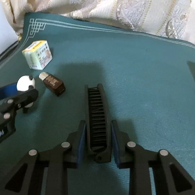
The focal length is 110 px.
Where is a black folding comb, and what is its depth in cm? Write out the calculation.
Pixel: (97, 115)
Opposite edges: (86, 123), (110, 122)
Size in pixels = sqrt((110 - 86)^2 + (123 - 122)^2) = 24 px
Actual size: about 2.5 cm
Distance from the camera = focal length * actual size / size in pixels = 110 * 2.5 / 24 = 11.5 cm
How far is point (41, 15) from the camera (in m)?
0.30
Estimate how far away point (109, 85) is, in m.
0.17
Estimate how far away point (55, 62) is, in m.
0.23
